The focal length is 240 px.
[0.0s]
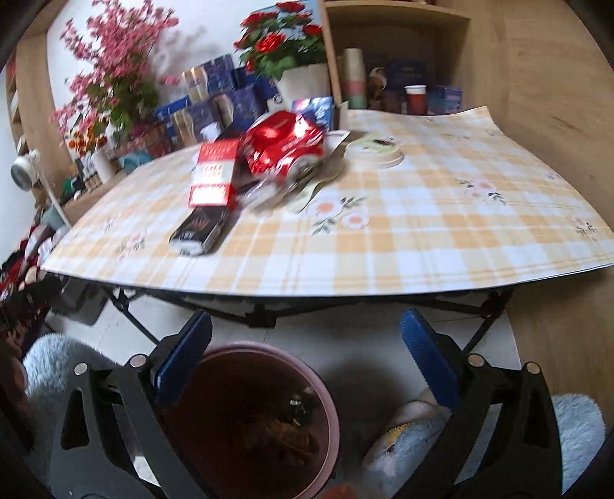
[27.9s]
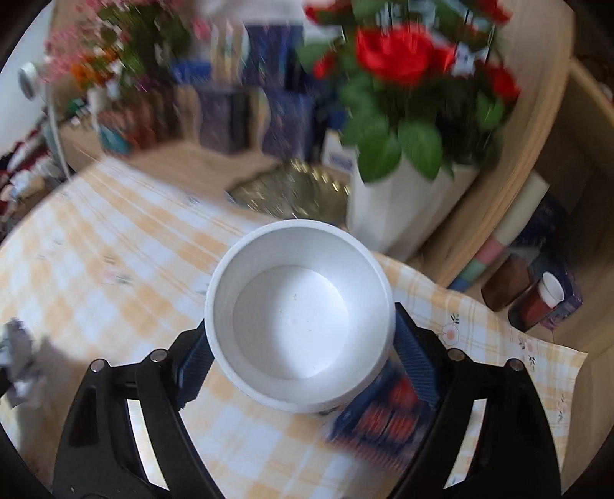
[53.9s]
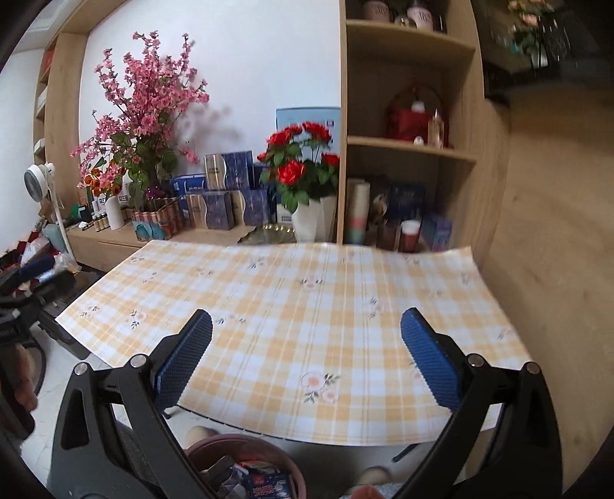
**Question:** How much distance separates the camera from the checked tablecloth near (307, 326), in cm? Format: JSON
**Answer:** {"estimate_cm": 45.8}

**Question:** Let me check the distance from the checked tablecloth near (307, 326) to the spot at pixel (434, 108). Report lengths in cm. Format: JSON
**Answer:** {"estimate_cm": 89.2}

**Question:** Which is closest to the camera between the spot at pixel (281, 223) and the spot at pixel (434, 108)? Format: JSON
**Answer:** {"estimate": "spot at pixel (434, 108)"}

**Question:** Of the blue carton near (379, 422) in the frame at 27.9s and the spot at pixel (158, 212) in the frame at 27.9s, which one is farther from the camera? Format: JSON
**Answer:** {"estimate": "spot at pixel (158, 212) in the frame at 27.9s"}

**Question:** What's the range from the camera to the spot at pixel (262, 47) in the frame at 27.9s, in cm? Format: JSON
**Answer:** {"estimate_cm": 34.6}

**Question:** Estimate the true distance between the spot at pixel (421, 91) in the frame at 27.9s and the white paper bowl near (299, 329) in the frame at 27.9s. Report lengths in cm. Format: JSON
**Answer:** {"estimate_cm": 20.1}

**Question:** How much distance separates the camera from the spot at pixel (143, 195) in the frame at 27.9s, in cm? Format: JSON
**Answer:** {"estimate_cm": 33.2}

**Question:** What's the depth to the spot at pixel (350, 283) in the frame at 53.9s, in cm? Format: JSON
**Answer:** {"estimate_cm": 59.3}

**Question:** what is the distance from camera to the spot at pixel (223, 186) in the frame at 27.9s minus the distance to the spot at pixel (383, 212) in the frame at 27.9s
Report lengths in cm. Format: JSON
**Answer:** {"estimate_cm": 14.3}

